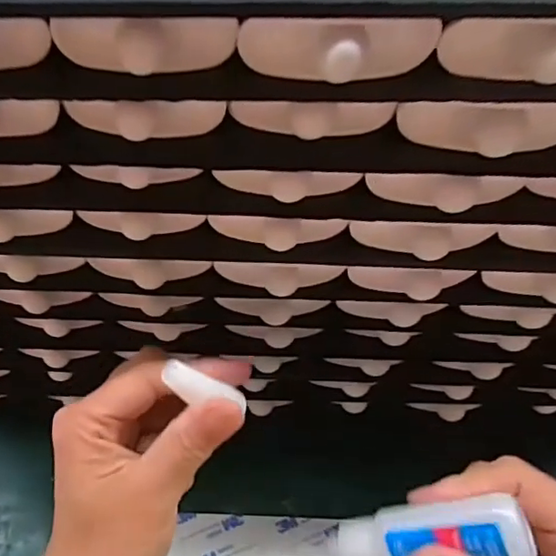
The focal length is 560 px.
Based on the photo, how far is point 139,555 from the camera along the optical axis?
21.1 centimetres

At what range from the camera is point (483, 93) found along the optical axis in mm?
192

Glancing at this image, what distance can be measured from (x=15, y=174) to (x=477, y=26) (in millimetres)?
167

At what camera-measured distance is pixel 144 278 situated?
249mm

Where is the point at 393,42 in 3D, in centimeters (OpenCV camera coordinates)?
(3.2, -6.8, 17.9)

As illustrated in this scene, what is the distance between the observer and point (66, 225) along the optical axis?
0.239 m

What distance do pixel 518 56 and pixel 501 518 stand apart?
162 mm

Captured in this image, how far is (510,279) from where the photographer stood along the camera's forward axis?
273 millimetres

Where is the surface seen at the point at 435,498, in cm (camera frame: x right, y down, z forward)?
(6.4, 9.4, 24.9)

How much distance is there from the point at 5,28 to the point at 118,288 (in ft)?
0.397

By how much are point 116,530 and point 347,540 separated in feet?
0.337

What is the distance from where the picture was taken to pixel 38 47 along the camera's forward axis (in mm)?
176

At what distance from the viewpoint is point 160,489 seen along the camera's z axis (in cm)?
21.5

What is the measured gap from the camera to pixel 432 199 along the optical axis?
224 millimetres

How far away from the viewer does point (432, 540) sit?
234 millimetres

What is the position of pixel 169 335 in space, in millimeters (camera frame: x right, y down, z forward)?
(-59, 31, 294)

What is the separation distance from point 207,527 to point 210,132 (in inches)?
9.02
